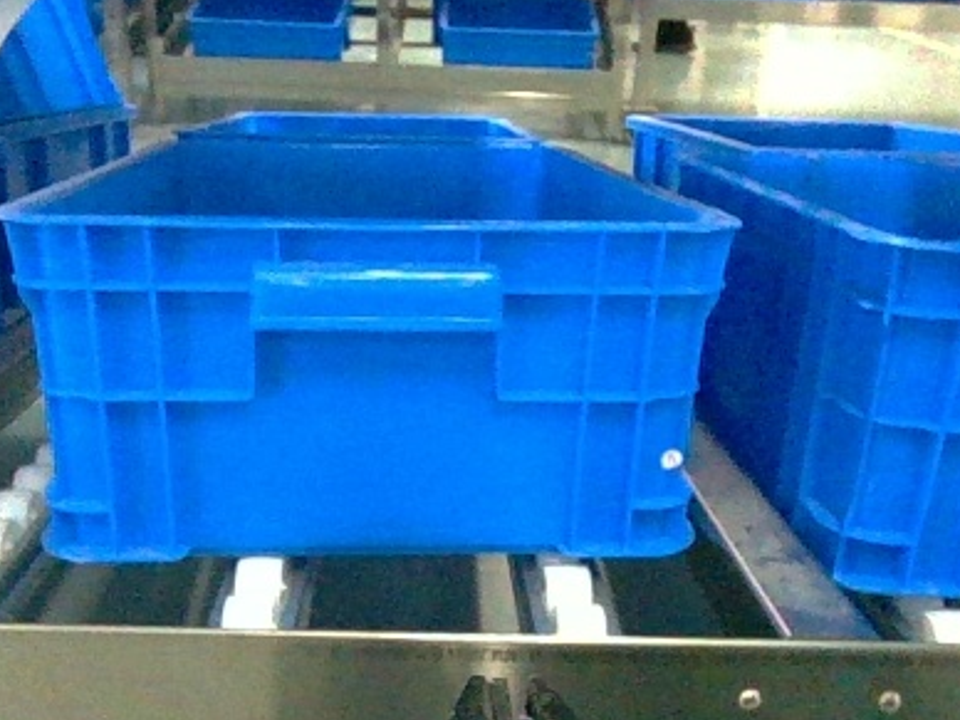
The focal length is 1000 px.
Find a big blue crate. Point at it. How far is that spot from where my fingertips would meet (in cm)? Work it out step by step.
Where the fingertips would meet: at (511, 681), depth ~ 10.0 cm
Big blue crate: at (357, 342), depth ~ 43.0 cm
Forward = object depth - fingertip depth = 43.0 - 10.0 = 33.0 cm
Right of the fingertips ~ -3.8 cm
Down from the fingertips ~ -7.2 cm
Distance = sqrt(forward**2 + right**2 + down**2) = sqrt(33.0**2 + (-3.8)**2 + (-7.2)**2) = 34.0 cm
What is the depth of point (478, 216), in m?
0.84
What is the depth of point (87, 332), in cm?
42.3
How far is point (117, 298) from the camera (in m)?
0.42
